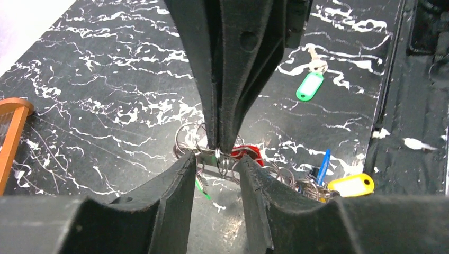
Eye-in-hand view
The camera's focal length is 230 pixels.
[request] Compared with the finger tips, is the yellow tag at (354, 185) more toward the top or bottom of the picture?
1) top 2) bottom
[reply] 2
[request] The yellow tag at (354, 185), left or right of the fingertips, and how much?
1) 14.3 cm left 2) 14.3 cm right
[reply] 2
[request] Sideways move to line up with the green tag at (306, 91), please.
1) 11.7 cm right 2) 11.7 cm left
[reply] 1
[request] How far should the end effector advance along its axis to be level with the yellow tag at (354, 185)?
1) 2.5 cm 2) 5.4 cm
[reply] 1
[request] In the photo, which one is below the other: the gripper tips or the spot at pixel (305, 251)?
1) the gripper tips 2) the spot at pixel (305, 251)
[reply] 2
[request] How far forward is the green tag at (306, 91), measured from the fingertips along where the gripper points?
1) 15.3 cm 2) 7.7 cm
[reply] 1
